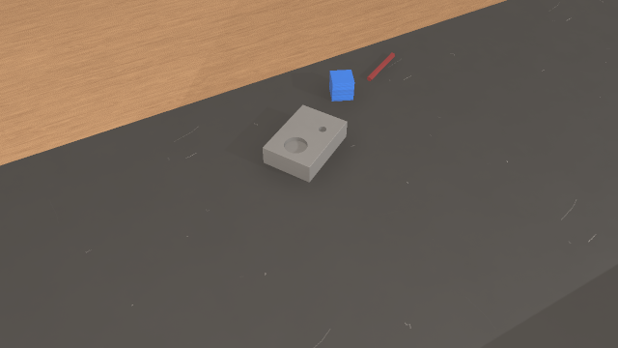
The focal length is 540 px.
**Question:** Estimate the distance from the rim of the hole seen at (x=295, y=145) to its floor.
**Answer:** 0.006 m

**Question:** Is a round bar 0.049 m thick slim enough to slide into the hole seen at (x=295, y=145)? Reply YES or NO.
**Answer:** NO

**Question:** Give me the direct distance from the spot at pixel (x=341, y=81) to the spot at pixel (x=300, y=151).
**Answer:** 0.140 m

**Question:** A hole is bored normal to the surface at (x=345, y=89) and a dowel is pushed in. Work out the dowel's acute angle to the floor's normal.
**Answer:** 90°

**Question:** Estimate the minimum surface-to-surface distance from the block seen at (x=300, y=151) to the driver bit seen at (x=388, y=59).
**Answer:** 0.125 m

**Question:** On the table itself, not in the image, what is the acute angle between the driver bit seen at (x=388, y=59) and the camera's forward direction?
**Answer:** 33°

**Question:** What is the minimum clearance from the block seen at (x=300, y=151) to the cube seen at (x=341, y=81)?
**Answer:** 0.055 m

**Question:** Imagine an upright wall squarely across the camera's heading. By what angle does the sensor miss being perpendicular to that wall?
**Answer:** 44°

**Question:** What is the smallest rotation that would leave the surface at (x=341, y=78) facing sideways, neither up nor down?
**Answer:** 88°

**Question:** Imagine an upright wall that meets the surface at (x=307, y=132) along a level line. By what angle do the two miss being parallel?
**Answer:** 90°

